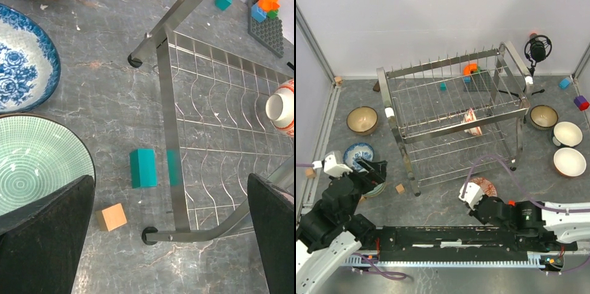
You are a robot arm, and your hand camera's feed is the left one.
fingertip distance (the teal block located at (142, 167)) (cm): 19.8
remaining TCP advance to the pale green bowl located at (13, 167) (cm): 6.8
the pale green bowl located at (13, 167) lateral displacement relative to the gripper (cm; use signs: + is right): -15.2
